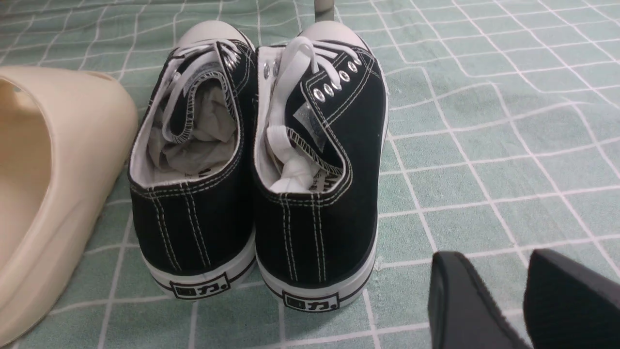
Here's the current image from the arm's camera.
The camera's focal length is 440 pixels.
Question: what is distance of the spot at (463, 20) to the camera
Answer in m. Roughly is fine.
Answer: 0.43

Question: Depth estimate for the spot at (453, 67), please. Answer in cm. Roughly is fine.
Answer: 39

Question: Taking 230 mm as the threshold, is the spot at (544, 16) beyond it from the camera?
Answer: Yes.

